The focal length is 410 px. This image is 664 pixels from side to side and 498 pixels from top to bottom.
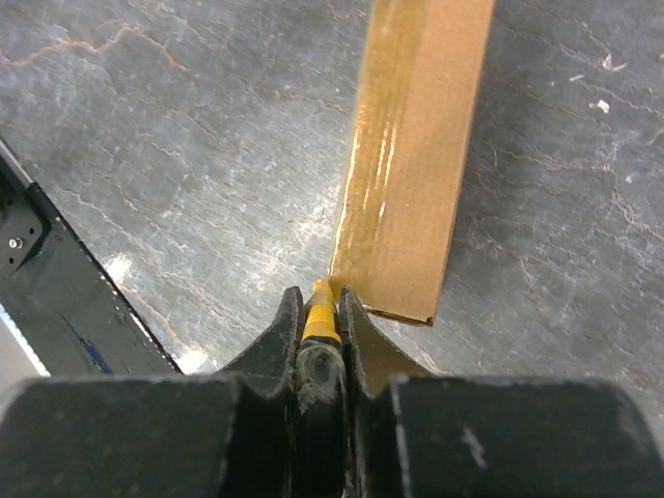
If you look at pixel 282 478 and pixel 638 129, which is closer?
pixel 282 478

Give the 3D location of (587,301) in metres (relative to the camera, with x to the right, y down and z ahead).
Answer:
(0.157, 0.032, 0.245)

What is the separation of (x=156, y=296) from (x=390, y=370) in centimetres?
31.4

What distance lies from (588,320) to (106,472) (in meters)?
0.278

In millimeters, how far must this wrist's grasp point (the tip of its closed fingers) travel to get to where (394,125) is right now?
90

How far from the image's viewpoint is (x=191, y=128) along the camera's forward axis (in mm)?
329

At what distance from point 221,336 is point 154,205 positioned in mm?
125

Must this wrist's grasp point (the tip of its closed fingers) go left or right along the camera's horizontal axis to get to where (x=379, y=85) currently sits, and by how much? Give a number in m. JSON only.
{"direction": "right", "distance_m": 0.025}

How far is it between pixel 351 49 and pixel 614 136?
177 millimetres

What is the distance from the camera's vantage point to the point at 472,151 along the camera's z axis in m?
0.262

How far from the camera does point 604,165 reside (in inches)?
9.42

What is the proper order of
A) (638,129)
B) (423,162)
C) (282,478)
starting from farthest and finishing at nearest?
(638,129)
(423,162)
(282,478)

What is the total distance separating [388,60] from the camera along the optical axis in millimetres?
187

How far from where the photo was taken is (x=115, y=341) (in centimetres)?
36.1

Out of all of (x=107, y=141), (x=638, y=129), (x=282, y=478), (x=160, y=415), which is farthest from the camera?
(x=107, y=141)

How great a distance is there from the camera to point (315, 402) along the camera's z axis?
0.264 ft

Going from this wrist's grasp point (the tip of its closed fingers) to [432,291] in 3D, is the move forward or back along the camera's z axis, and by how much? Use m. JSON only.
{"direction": "forward", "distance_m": 0.036}

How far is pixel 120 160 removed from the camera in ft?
1.161

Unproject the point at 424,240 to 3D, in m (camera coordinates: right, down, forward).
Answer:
(0.043, -0.004, 0.184)

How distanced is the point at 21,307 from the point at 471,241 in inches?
16.63

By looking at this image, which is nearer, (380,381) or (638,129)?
(380,381)

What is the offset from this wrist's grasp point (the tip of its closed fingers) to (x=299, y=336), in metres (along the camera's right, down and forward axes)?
(-0.005, 0.003, -0.048)

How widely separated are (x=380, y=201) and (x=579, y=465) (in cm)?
16.3

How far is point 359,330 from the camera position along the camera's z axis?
103 mm

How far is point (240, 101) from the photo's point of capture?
0.315 m

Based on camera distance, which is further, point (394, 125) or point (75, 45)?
point (75, 45)

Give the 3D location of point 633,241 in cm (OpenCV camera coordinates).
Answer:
(17.8, -0.5, 23.6)
